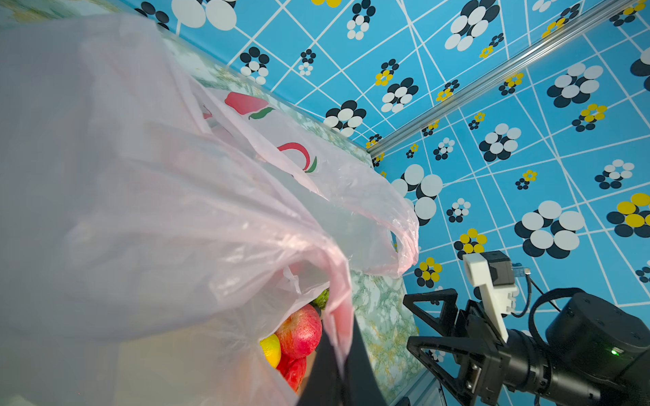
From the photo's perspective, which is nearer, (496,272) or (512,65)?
(496,272)

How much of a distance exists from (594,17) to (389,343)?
97.6 centimetres

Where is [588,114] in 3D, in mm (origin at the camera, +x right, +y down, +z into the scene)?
(694, -216, 540)

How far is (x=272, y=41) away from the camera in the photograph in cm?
50.8

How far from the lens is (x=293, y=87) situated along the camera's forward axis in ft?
2.05

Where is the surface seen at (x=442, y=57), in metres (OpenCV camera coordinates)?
(0.336, -0.391, 0.610)

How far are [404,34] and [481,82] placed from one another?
0.35m

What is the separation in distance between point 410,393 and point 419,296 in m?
0.41

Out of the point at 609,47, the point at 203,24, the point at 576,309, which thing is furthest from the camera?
the point at 609,47

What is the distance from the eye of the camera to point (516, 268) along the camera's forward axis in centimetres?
26.2

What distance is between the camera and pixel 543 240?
583mm

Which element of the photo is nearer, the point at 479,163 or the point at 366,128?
the point at 479,163

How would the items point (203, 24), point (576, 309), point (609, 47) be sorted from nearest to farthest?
point (576, 309) → point (203, 24) → point (609, 47)

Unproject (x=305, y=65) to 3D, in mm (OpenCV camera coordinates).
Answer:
(-48, -333, 575)

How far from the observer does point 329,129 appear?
0.79 metres

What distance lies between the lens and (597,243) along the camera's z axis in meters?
0.52

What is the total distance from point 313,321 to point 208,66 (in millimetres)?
492

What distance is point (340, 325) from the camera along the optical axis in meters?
0.08

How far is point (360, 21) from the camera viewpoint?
0.50 metres

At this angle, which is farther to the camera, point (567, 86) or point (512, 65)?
point (512, 65)

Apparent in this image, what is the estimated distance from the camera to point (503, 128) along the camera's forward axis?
667 millimetres

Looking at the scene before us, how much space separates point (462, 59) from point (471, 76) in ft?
0.32

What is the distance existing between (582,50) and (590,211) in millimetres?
416
